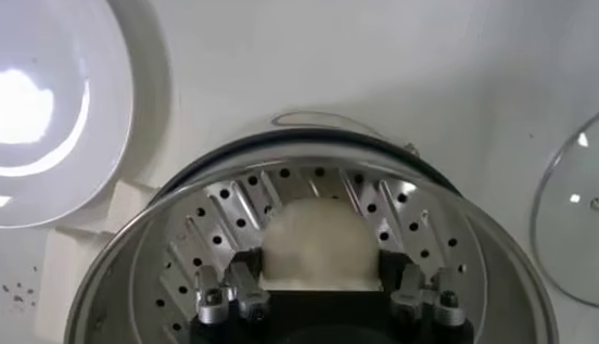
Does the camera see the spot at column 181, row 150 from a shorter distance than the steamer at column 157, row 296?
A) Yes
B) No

B

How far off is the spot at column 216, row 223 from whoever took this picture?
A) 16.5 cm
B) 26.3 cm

B

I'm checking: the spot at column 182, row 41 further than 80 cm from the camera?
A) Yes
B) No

B

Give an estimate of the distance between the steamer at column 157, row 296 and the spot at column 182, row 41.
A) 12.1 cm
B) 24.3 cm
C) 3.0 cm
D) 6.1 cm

B

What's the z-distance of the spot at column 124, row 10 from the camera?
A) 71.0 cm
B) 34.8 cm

B

